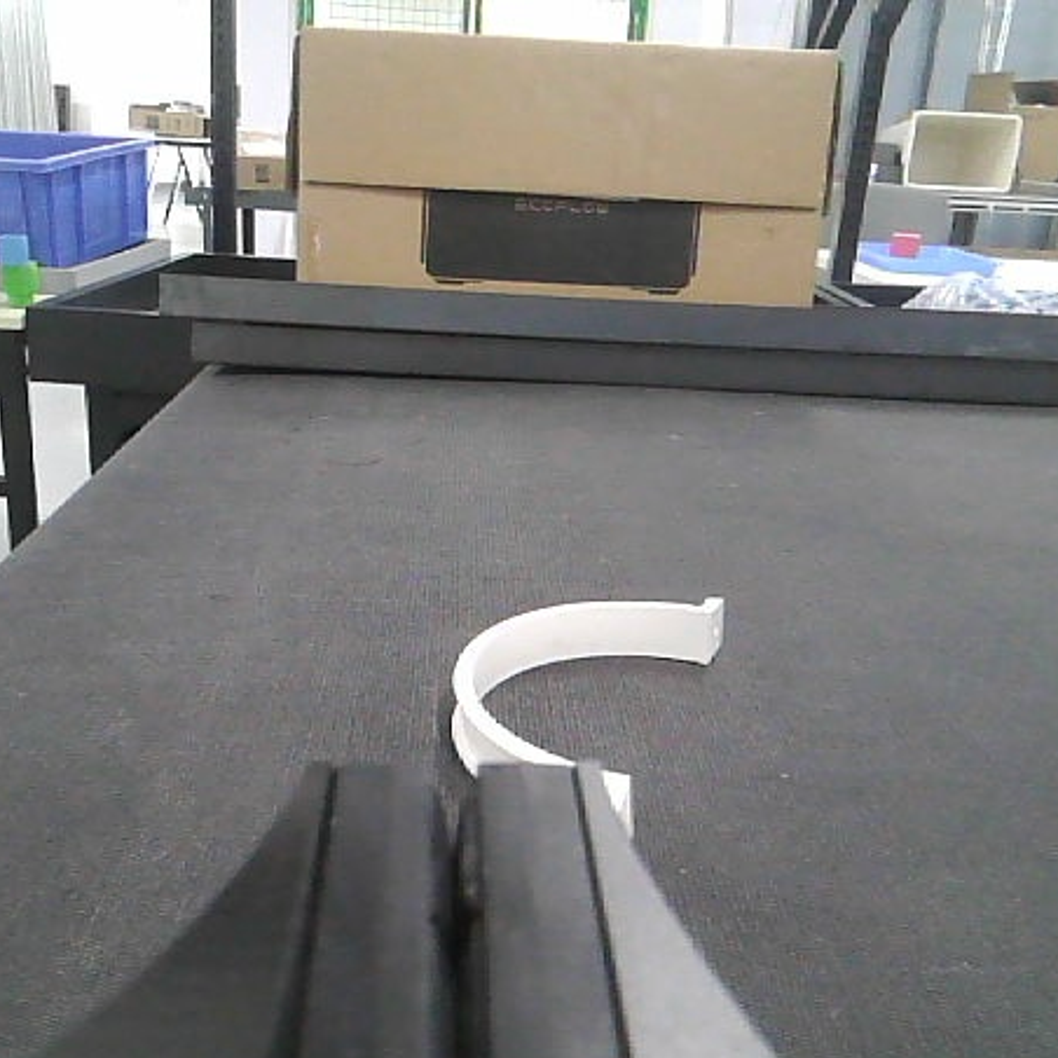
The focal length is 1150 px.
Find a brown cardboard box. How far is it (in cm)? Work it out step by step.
Location: (492, 165)
Endpoints: (299, 155), (825, 180)
Apparent span = √((825 - 299)² + (180 - 155)²) = 527 px
Actual span ≈ 46.7 cm
Depth = focal length · actual span / apparent span = 1150 · 46.7 / 527 = 101.9 cm
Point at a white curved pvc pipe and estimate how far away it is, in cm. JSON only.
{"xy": [586, 630], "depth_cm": 52.6}
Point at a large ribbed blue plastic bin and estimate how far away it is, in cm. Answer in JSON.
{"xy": [62, 188], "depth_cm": 166.0}
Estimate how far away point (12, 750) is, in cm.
44.5
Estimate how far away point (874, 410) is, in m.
1.008
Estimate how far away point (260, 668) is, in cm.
51.0
